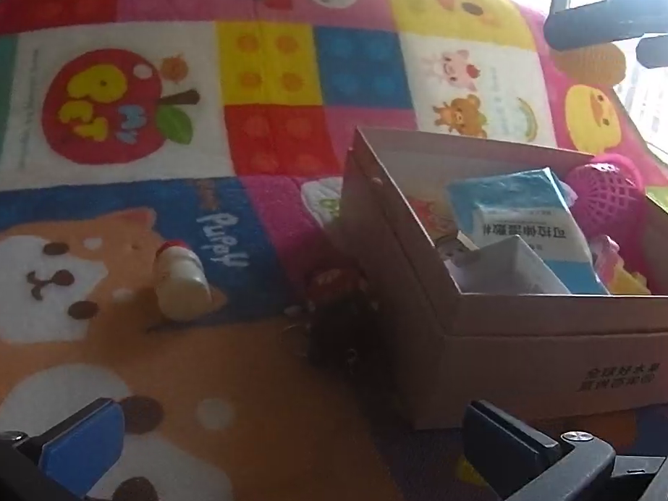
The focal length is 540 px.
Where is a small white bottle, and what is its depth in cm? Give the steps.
Pixel: (184, 279)
Opposite edges: (154, 291), (204, 273)
Span in the image = √((204 - 154)² + (291 - 273)²) = 53 px
True span ≈ 2.6 cm
Depth = focal length · true span / span in the image = 540 · 2.6 / 53 = 26.5 cm
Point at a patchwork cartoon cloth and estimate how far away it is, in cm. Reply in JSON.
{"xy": [116, 113], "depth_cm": 45.6}
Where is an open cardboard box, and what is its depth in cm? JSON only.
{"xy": [564, 330], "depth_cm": 19.5}
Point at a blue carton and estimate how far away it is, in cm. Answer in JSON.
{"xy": [527, 222], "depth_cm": 26.3}
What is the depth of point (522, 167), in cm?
37.5
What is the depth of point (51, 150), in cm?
42.5
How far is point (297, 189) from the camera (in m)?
0.421
